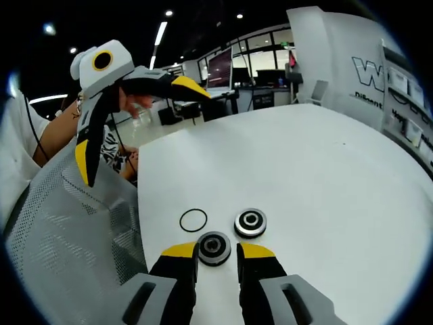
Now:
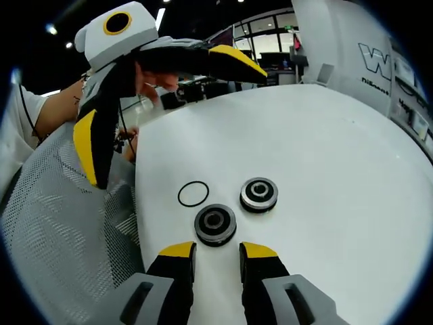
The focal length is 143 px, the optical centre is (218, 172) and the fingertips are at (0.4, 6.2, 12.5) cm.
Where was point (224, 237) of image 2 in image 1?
[221, 259]
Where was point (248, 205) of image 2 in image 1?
[241, 232]
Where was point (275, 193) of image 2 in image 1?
[264, 222]
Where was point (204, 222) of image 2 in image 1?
[204, 246]
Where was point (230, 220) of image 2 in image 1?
[226, 245]
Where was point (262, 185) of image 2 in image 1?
[253, 215]
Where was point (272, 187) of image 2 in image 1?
[261, 217]
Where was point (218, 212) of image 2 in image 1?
[215, 239]
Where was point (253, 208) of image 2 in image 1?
[245, 235]
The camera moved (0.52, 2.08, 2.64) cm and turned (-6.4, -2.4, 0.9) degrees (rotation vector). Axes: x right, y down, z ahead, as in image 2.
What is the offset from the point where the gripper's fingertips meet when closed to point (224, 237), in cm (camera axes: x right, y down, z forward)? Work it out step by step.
Match in image 1: (221, 259)
Lens distortion: too large to triangulate
Depth ≈ 12.4 cm
Right of the camera ≈ 0.6 cm
Down from the camera ≈ 6.1 cm
Offset = (right, down, depth) - fingertips = (0.6, 6.1, 12.4) - (0.4, 6.2, 12.5) = (0.2, -0.1, -0.1) cm
Is that point where the fingertips would close? yes
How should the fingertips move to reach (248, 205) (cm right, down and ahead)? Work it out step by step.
Match in image 1: (241, 232)
Lens distortion: small
Corrected for the turn = (241, 232) rotated by (6.4, 2.4, -0.9) degrees = (247, 214)
Parallax in y = 214 - 205 = 9 px, too small to triangulate
Depth ≈ 14.6 cm
Right of the camera ≈ 3.2 cm
Down from the camera ≈ 3.5 cm
Offset = (right, down, depth) - fingertips = (3.2, 3.5, 14.6) - (0.4, 6.2, 12.5) = (2.8, -2.7, 2.1) cm
Is that point where the fingertips would close? no
